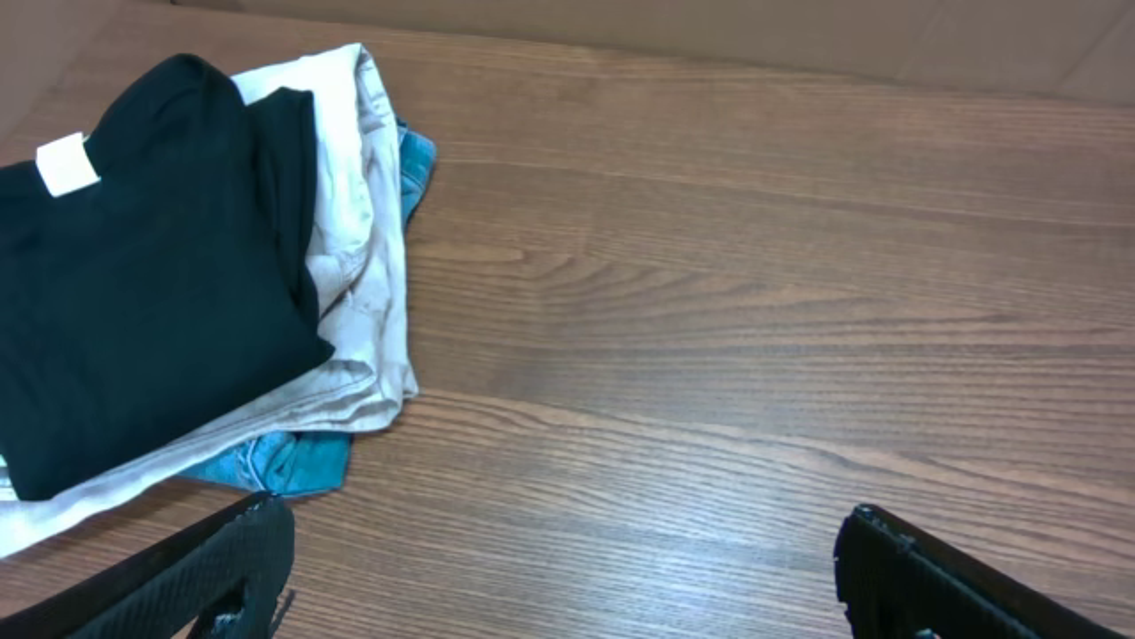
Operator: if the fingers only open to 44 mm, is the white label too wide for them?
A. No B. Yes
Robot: A.
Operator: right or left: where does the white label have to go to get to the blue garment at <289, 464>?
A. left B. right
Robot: B.
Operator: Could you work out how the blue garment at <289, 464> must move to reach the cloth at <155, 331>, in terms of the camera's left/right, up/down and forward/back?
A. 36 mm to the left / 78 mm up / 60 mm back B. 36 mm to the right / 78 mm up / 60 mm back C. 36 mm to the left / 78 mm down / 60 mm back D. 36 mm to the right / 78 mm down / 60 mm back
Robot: A.
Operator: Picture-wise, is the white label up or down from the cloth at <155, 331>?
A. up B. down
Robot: A.
